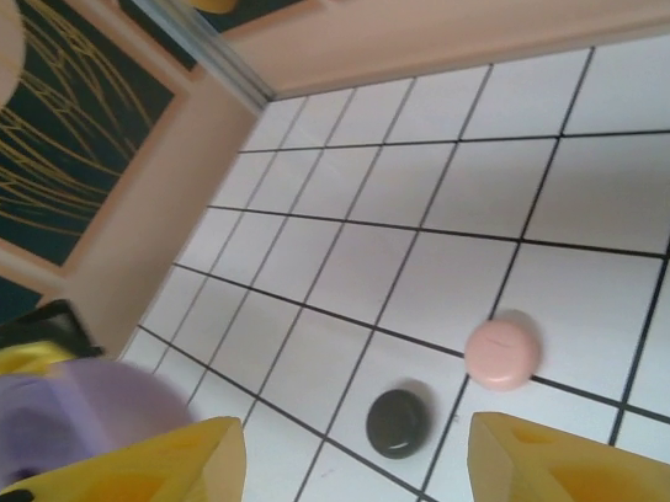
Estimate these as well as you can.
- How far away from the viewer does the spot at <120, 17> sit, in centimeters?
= 69.5
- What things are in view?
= Pink disc, black disc, blurry purple object, yellow gripper fingers
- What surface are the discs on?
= White surface with black grid lines
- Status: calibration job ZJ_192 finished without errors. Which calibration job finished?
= The calibration job that finished is ZJ_192.
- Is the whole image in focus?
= No, the purple object at the left edge is blurry.
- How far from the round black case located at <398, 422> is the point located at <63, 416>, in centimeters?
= 28.2
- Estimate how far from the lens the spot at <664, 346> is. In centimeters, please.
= 27.8
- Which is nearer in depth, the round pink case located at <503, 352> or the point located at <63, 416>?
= point located at <63, 416>
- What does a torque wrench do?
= It tightens a fastener to a set amount of torque.
